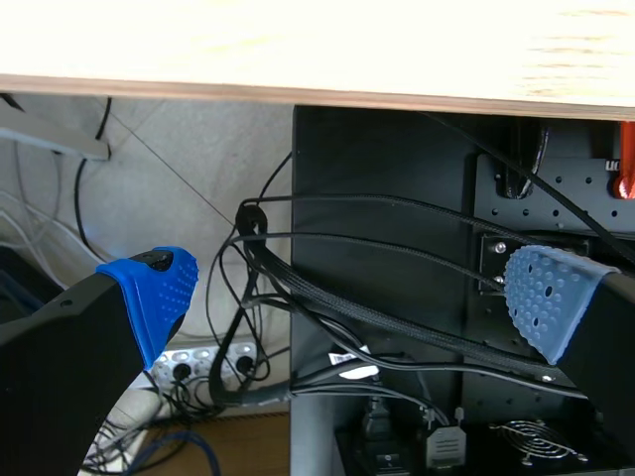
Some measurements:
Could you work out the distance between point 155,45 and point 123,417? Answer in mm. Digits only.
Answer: 928
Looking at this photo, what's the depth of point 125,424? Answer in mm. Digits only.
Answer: 830
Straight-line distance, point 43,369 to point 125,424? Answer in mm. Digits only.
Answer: 926
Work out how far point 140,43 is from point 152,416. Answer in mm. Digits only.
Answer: 910
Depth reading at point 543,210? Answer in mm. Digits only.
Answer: 356
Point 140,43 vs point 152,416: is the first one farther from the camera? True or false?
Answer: false
